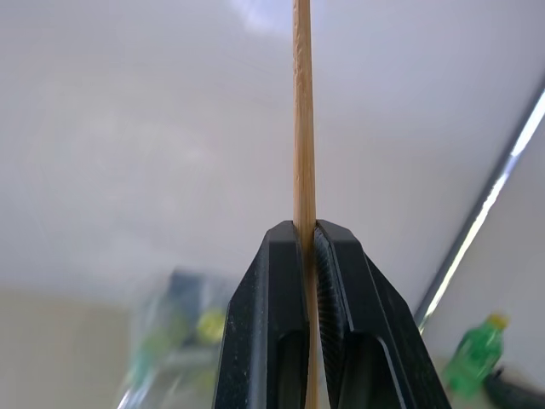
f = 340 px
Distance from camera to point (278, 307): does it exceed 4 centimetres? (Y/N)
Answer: Y.
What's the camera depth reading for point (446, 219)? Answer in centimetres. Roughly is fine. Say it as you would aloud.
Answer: Eighty-eight centimetres.
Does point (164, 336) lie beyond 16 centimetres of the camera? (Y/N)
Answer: Y.
